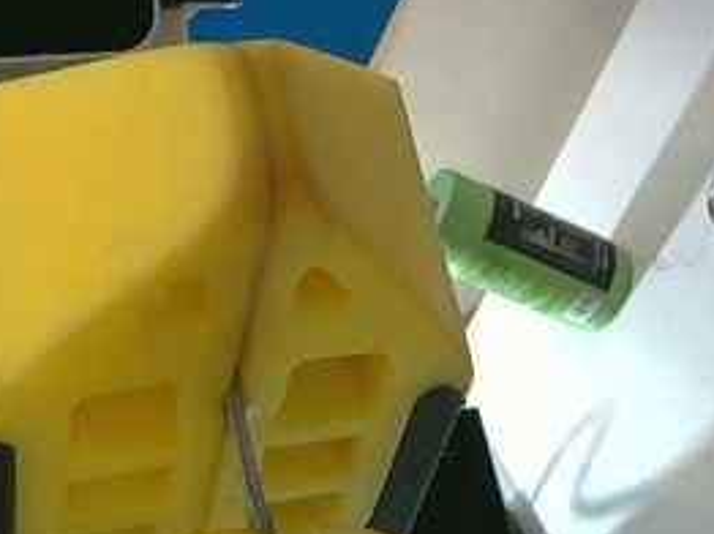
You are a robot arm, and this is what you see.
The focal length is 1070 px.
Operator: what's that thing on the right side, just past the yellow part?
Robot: it's a green cylindrical container with a black label.
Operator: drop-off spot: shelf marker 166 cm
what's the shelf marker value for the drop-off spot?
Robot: 166 cm
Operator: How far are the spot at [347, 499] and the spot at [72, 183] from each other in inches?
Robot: 1.9
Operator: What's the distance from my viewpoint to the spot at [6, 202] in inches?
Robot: 3.6
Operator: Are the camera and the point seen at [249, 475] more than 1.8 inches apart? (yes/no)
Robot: yes
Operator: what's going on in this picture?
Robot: a big yellow gripper with black edges fills the left side, with a green cylindrical container with a dark label lying on a pale surface beside it.
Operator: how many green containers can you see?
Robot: there's just one.
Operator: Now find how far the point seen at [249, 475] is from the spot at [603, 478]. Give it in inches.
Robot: 17.2
